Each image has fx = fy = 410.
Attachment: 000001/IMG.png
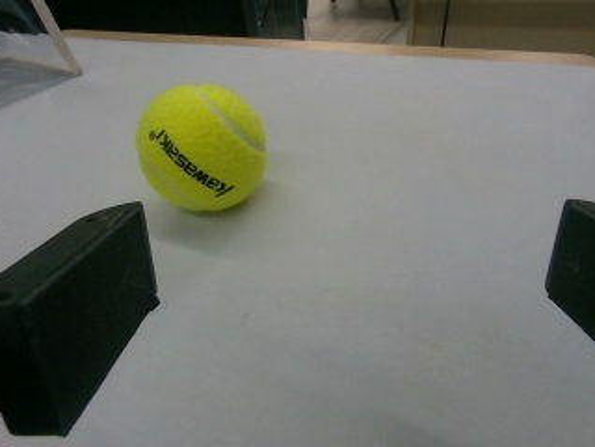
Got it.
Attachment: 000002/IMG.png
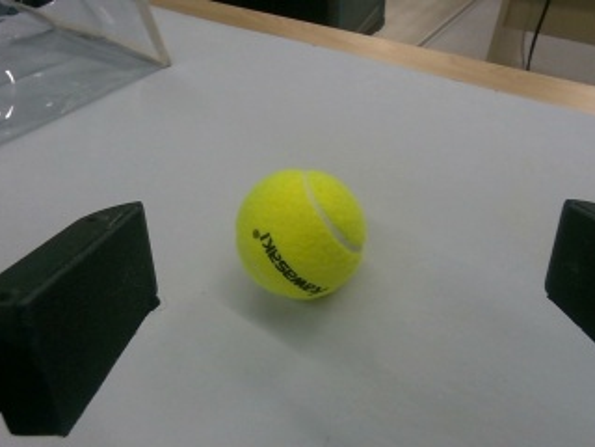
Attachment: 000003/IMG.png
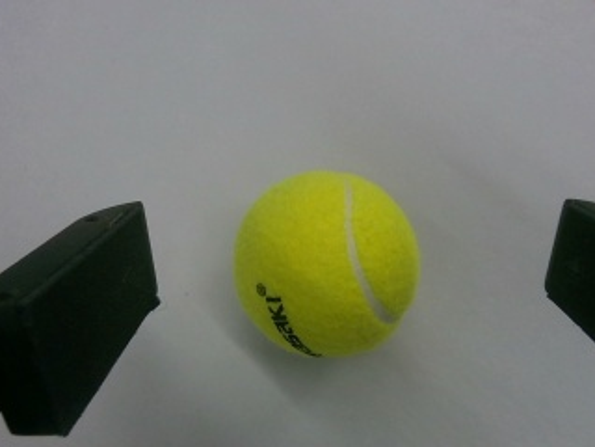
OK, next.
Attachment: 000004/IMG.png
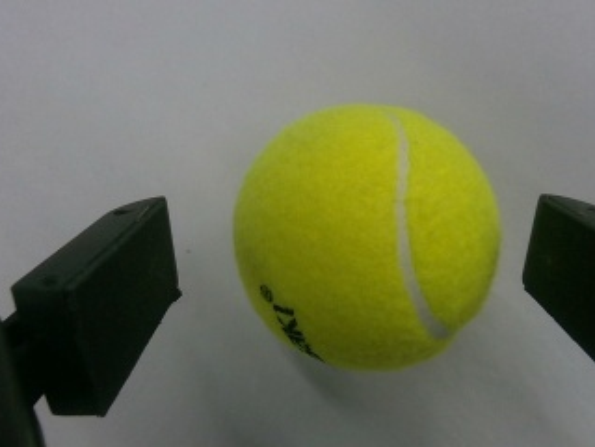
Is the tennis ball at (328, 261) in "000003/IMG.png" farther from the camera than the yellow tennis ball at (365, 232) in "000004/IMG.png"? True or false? true
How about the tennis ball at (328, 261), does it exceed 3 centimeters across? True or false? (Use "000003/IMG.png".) true
